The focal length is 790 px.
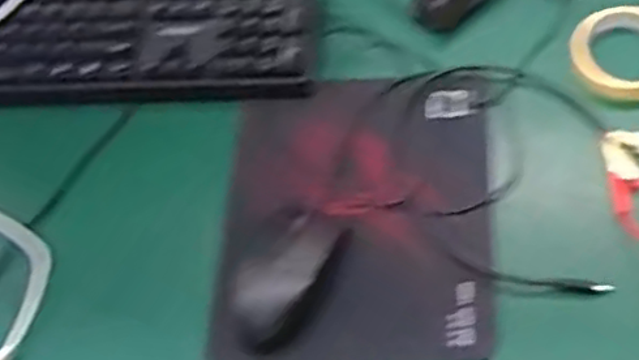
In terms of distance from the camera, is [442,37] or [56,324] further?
[442,37]

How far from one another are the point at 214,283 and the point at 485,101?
267 mm

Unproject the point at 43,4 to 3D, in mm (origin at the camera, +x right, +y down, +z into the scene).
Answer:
(-232, -151, 773)

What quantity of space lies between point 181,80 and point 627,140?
0.38 m

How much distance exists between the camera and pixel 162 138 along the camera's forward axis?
70.8 centimetres

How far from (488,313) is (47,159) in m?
0.39

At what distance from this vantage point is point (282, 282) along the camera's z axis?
1.921ft

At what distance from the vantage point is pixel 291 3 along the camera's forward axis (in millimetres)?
712

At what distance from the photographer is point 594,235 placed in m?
0.58

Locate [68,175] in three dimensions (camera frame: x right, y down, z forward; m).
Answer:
(-0.201, -0.001, 0.715)

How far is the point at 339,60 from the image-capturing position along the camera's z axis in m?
0.70

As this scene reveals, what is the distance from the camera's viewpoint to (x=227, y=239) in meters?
0.63

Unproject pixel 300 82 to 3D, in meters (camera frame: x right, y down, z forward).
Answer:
(-0.012, -0.082, 0.697)

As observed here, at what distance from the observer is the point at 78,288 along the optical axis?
0.65 m

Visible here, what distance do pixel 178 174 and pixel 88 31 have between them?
0.17m

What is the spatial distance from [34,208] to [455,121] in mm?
349

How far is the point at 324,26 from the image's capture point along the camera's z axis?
2.316ft

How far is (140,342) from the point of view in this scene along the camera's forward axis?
61.9 cm

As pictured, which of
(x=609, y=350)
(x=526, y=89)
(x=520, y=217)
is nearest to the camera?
(x=609, y=350)

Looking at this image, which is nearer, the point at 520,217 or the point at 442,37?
the point at 520,217

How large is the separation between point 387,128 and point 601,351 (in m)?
0.26

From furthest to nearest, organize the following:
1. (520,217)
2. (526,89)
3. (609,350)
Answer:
(526,89) > (520,217) > (609,350)
